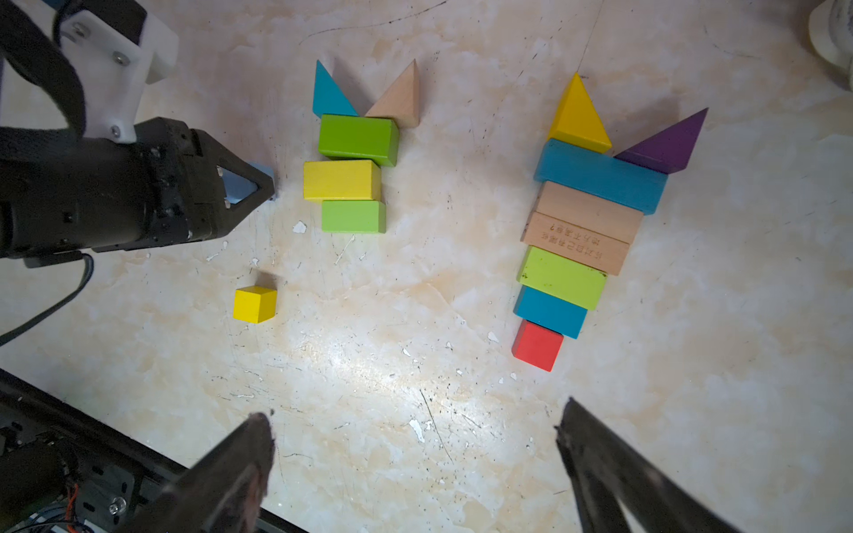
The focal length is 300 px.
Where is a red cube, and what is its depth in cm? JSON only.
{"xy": [537, 345], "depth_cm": 24.0}
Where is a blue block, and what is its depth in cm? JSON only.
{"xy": [620, 182], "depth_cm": 22.8}
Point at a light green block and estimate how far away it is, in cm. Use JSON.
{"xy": [552, 274], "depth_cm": 23.7}
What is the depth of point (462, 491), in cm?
26.8
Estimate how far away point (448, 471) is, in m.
0.270
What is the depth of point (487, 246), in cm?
25.9
